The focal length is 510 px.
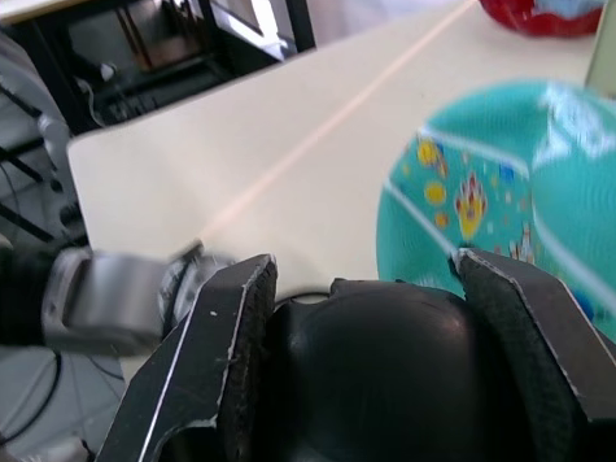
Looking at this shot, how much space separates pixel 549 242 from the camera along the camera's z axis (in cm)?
22.6

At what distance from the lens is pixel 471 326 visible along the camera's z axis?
0.077 meters

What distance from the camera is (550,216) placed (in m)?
0.227

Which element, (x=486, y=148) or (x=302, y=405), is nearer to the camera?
(x=302, y=405)

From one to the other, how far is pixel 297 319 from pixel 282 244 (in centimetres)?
37.0

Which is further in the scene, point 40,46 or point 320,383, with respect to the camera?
point 40,46

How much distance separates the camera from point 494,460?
63 millimetres

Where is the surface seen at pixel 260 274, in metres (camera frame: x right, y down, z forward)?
(-0.008, 0.007, 0.085)

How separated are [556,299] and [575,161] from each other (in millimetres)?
179

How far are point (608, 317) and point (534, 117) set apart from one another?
0.333ft

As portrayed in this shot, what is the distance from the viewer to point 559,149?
229 millimetres

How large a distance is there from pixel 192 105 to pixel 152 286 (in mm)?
487

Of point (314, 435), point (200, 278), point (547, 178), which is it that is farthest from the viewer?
point (200, 278)

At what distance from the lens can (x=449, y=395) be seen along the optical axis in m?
0.067

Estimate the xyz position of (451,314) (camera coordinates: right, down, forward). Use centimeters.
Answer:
(2.2, 1.3, 7.8)

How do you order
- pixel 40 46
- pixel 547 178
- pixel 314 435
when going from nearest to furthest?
pixel 314 435 < pixel 547 178 < pixel 40 46

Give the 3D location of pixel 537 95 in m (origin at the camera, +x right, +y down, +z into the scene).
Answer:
(0.113, -0.067, 0.246)

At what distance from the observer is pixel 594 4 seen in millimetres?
587

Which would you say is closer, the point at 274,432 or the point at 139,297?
the point at 274,432

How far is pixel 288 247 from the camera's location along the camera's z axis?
17.59 inches

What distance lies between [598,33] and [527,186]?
0.324m

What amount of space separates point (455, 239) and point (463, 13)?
2.035 ft

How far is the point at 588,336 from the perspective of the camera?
6.3cm
